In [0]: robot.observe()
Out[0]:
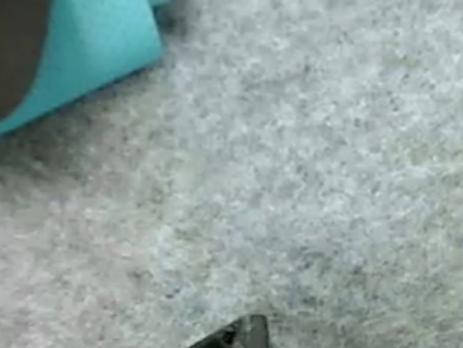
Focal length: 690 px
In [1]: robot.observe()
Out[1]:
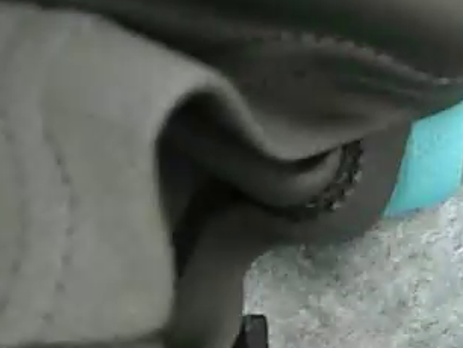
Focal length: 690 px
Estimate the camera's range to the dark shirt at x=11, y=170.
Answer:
Approx. 2.8 inches.
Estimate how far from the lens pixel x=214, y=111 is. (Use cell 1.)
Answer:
Approx. 2.9 inches.
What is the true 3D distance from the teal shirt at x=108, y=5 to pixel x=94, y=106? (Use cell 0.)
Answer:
Approx. 0.9 inches.
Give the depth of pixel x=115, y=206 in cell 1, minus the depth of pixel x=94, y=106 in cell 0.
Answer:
-2.3 inches.
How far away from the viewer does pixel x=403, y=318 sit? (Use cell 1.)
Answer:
Approx. 5.4 inches.
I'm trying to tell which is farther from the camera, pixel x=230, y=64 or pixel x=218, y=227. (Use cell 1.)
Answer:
Pixel x=218, y=227.
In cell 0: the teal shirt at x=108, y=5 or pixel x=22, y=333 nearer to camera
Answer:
The teal shirt at x=108, y=5.
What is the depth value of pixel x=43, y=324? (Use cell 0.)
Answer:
Approx. 5.1 inches.
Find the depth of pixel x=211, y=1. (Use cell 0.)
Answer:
Approx. 4.8 inches.
